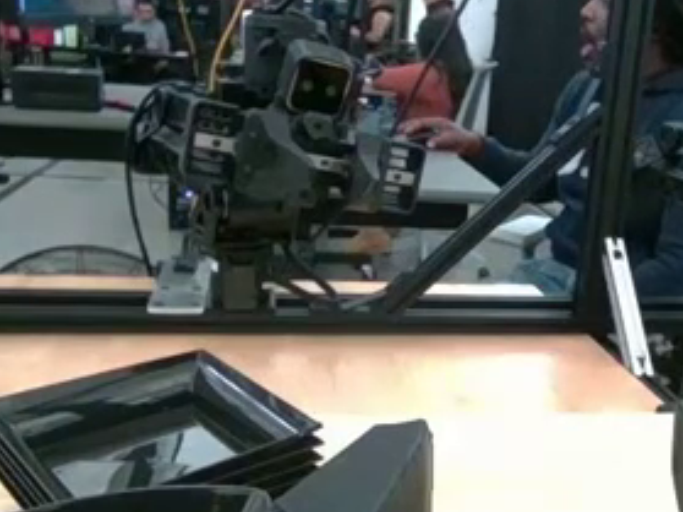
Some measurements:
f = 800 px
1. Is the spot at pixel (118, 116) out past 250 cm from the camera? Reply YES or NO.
NO
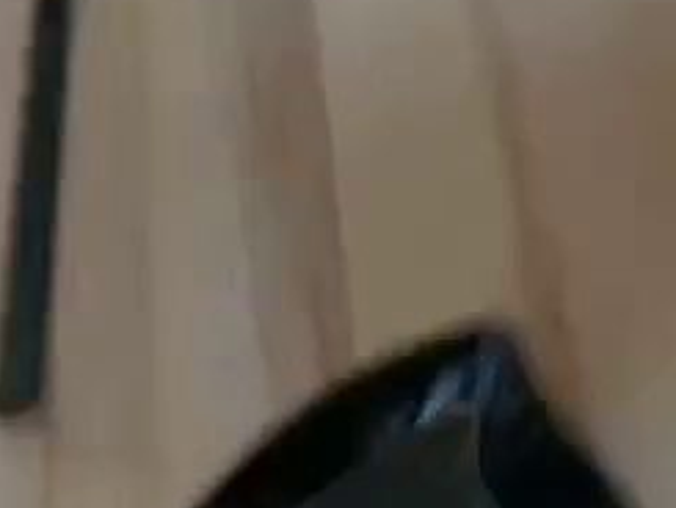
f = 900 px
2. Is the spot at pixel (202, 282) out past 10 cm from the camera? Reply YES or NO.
YES
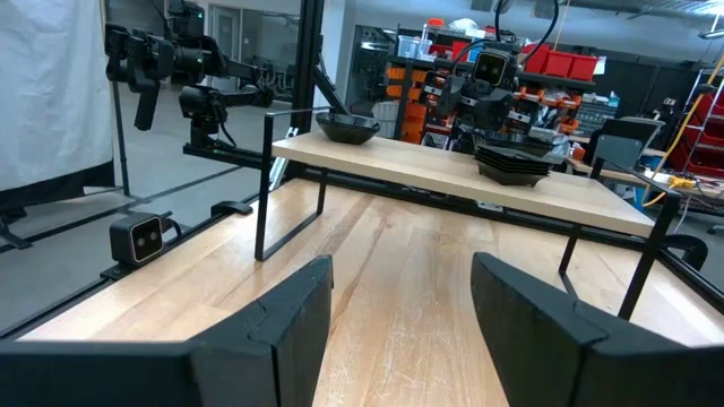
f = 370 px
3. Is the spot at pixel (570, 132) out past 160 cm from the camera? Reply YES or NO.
YES
